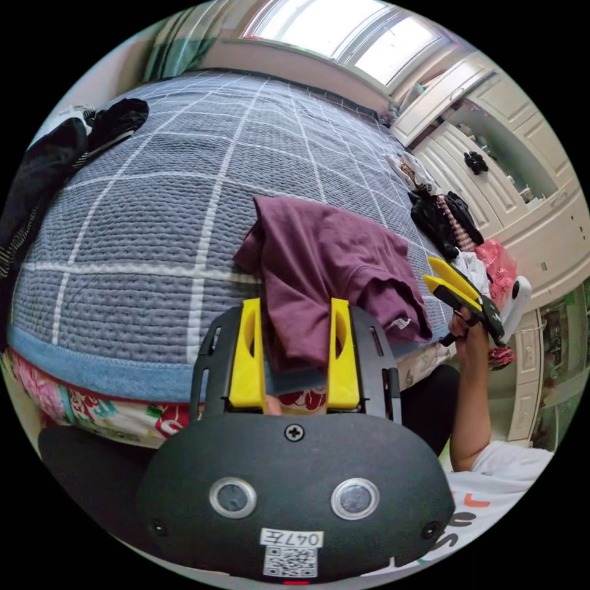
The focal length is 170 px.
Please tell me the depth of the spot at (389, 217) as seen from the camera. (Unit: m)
0.387
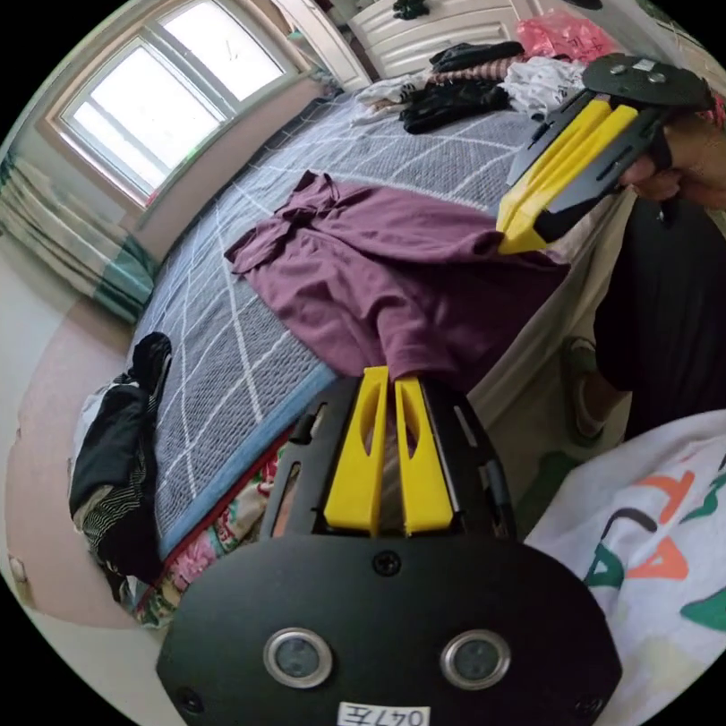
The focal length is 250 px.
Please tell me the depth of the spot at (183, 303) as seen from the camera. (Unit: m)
0.689
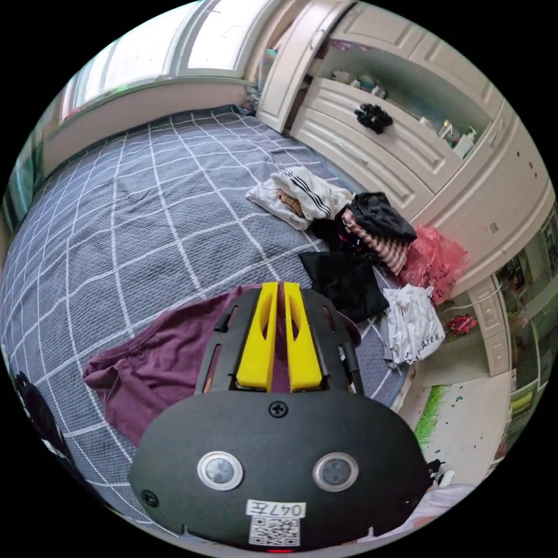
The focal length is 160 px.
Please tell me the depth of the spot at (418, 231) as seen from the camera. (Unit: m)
0.527
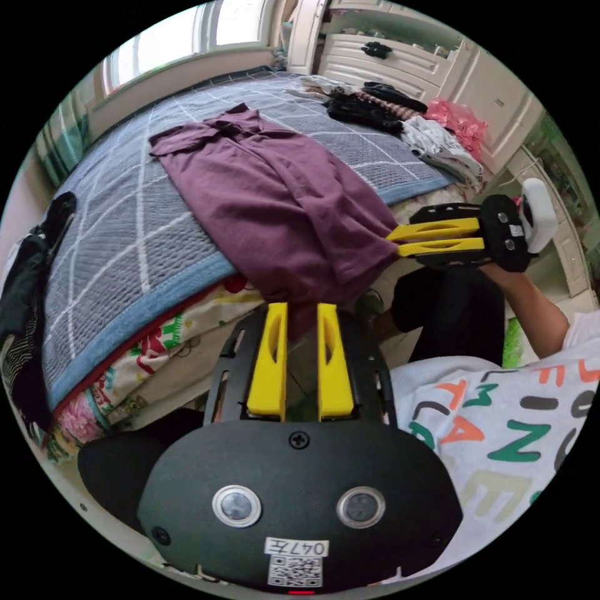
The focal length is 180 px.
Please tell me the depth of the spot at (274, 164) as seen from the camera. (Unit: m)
0.209
